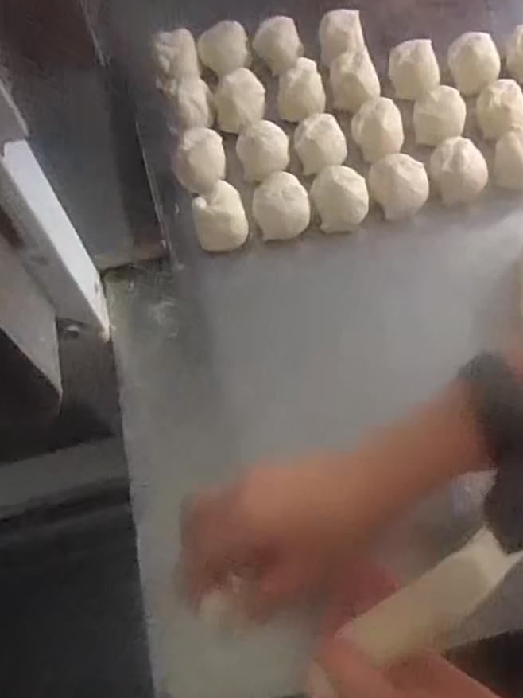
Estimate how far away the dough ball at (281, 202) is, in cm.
51.0
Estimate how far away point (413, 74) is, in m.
0.559
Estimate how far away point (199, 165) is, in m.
0.514
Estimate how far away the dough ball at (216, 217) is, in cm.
50.4
